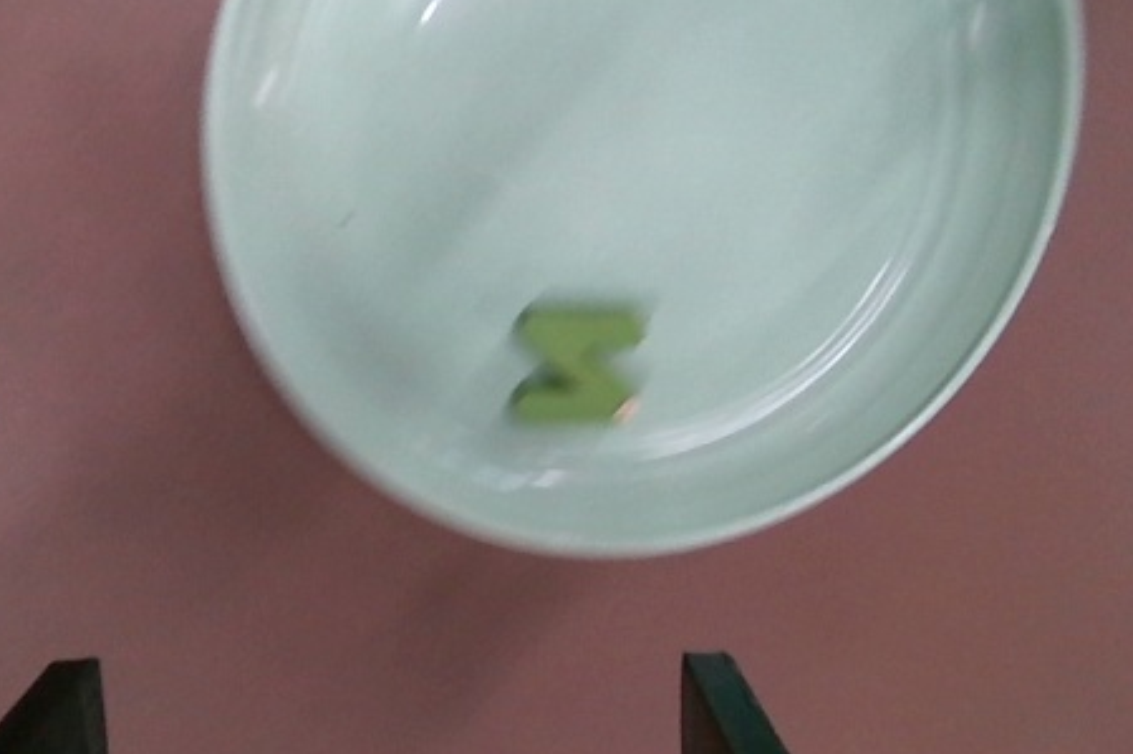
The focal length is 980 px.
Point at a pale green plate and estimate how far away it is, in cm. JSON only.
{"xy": [667, 11], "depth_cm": 22.9}
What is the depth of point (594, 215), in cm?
24.2
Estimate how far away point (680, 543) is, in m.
0.247
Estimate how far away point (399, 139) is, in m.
0.232
